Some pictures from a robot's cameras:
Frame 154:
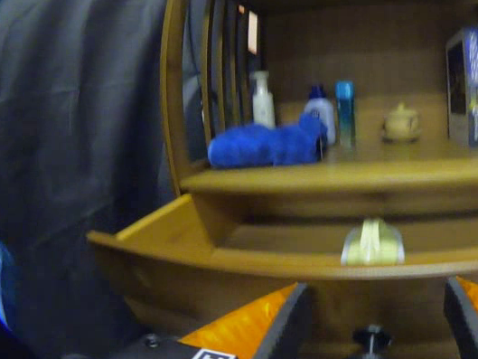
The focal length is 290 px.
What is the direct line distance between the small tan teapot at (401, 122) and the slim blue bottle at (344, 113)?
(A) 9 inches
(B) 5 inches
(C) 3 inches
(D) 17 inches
(B) 5 inches
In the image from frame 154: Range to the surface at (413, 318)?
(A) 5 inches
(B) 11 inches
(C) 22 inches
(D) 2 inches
(A) 5 inches
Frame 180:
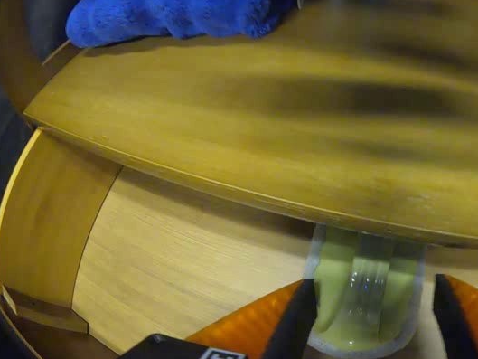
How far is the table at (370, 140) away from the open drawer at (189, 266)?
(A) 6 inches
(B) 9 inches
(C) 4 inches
(A) 6 inches
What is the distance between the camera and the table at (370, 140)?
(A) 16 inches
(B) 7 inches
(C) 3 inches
(C) 3 inches
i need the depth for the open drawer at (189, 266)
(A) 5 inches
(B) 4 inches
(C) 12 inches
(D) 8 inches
(D) 8 inches
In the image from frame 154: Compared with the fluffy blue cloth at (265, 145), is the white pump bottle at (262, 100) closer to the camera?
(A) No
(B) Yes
(A) No
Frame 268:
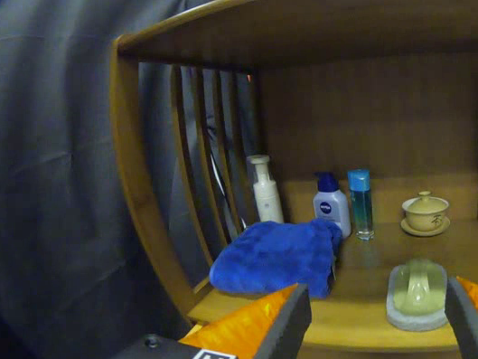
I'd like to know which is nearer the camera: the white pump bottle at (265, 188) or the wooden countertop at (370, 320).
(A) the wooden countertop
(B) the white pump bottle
(A) the wooden countertop
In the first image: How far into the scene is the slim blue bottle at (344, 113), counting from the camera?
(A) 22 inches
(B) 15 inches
(A) 22 inches
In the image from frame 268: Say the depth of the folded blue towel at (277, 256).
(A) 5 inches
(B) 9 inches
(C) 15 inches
(C) 15 inches
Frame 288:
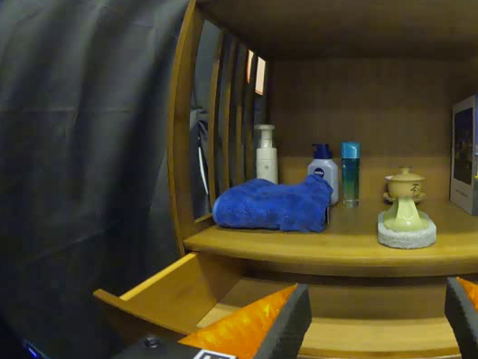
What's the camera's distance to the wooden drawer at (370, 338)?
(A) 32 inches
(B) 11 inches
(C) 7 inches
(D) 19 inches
(B) 11 inches
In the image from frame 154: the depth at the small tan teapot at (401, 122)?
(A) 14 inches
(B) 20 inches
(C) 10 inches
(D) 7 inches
(B) 20 inches
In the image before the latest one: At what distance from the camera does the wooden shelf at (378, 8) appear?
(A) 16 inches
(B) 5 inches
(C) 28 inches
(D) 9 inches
(D) 9 inches
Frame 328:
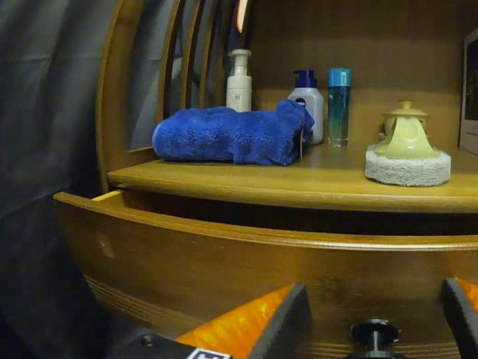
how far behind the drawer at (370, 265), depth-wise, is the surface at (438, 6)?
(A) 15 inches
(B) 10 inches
(B) 10 inches
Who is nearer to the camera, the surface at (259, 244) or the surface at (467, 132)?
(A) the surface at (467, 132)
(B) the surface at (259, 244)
(B) the surface at (259, 244)
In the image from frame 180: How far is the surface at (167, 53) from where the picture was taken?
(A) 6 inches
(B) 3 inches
(A) 6 inches
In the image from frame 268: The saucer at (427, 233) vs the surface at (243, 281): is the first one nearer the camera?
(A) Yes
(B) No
(B) No
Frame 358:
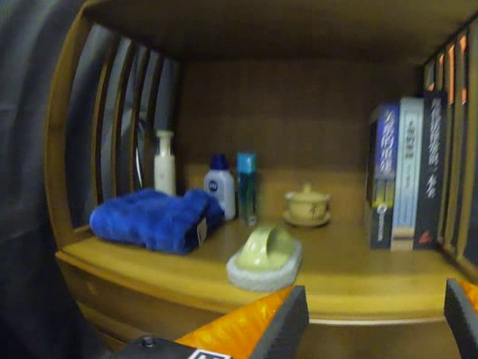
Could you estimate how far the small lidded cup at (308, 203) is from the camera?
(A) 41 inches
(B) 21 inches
(B) 21 inches
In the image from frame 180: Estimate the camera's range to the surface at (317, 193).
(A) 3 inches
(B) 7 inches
(A) 3 inches
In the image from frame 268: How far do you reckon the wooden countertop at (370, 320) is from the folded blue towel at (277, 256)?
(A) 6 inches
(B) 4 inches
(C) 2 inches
(A) 6 inches
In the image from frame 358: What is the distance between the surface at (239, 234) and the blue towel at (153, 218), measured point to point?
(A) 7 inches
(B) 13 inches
(A) 7 inches
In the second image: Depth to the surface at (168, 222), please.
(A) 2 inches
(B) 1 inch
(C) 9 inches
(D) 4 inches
(C) 9 inches
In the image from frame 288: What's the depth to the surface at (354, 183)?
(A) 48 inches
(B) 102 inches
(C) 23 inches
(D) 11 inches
(C) 23 inches
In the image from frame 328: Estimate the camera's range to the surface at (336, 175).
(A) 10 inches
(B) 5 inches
(A) 10 inches
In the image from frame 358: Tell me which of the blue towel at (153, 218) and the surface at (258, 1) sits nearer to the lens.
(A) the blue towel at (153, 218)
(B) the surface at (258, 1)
(B) the surface at (258, 1)
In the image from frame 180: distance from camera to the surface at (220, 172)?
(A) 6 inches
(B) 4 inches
(B) 4 inches
